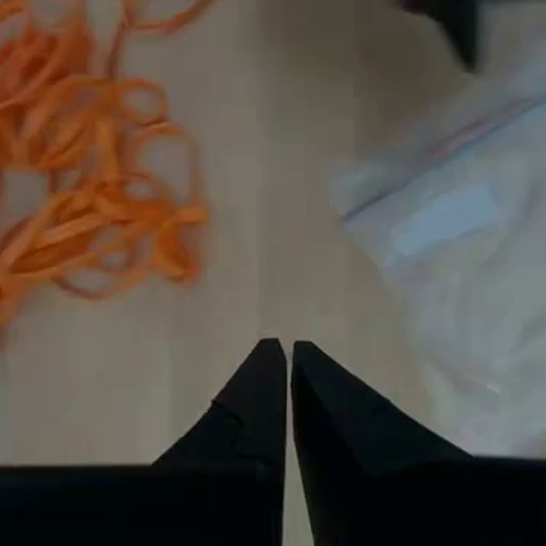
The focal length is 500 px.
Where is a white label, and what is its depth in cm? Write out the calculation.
Position in the image: (463, 211)
Opposite edges: (394, 237), (493, 199)
Span in pixels = sqrt((493 - 394)^2 + (237 - 199)^2) = 106 px
Actual span: about 5.1 cm
Distance = focal length * actual span / span in pixels = 500 * 5.1 / 106 = 24.1 cm
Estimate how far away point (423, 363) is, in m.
0.242
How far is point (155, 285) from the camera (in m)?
0.236
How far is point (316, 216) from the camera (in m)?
0.233
